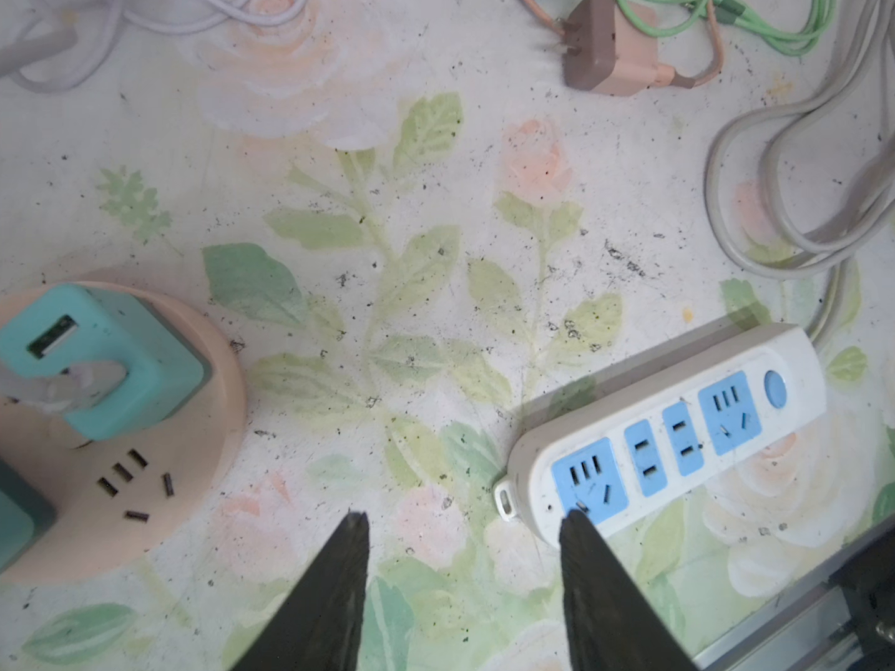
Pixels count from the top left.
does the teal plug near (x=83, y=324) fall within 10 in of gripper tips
yes

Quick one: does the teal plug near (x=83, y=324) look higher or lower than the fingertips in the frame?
higher

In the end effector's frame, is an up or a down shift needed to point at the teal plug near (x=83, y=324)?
up

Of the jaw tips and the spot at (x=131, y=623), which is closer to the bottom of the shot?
the spot at (x=131, y=623)

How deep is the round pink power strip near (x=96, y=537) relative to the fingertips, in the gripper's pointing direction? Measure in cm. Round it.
about 4 cm

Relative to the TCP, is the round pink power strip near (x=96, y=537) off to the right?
no

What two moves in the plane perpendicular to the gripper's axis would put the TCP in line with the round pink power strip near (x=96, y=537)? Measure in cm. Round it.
left 13 cm, then down 5 cm

